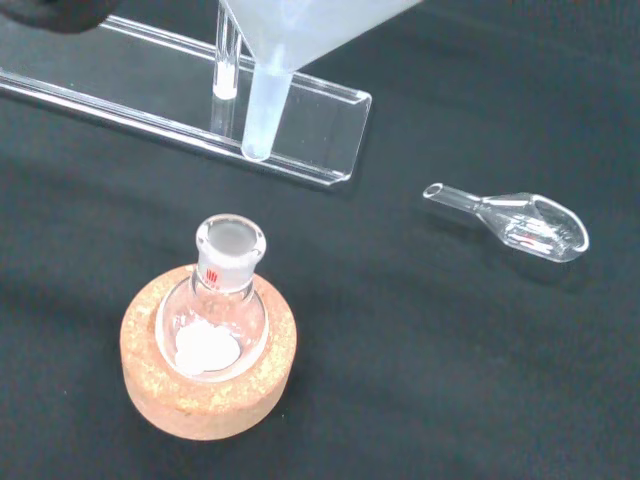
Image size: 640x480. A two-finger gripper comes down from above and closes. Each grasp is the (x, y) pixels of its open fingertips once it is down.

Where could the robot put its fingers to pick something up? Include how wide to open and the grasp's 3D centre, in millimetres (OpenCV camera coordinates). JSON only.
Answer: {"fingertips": [[154, 275], [289, 301]], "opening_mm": 59, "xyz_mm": [-43, 21, 265]}

